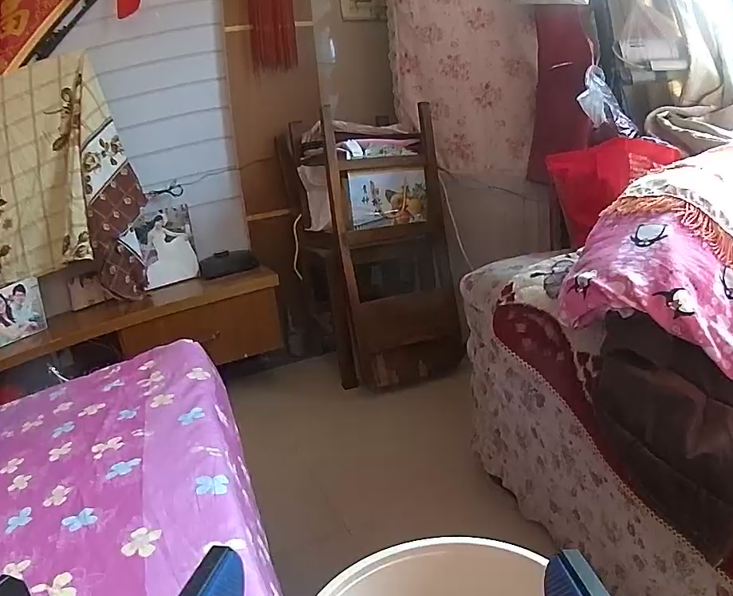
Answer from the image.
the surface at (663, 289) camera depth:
20 in
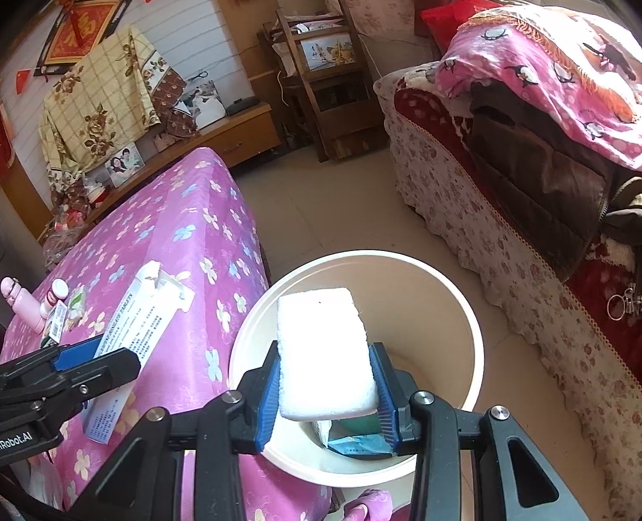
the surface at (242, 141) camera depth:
51 in
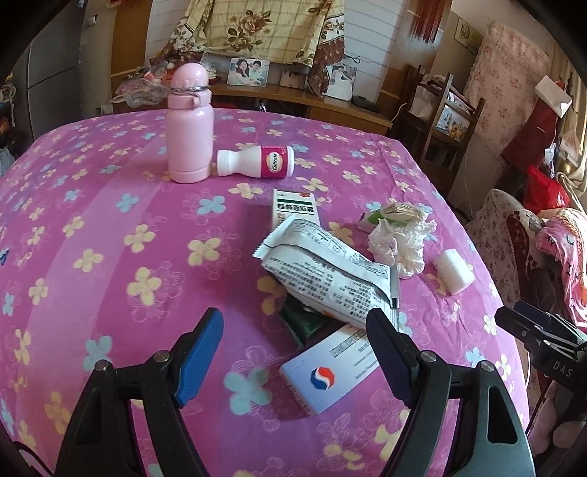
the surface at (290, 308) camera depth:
7 in
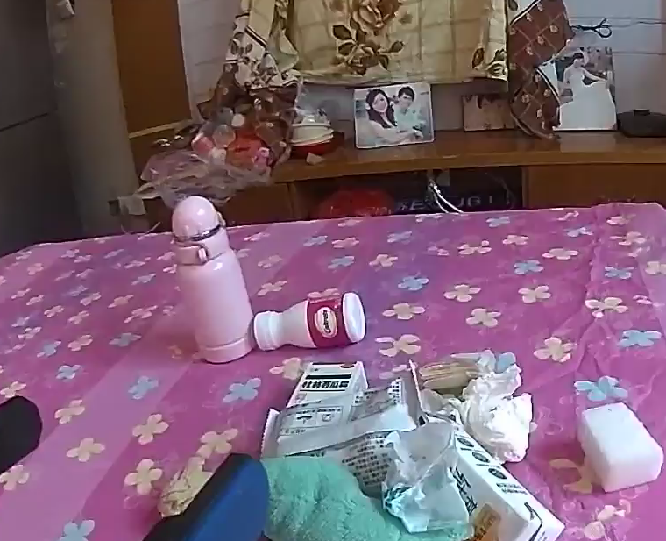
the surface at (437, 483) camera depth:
10 in
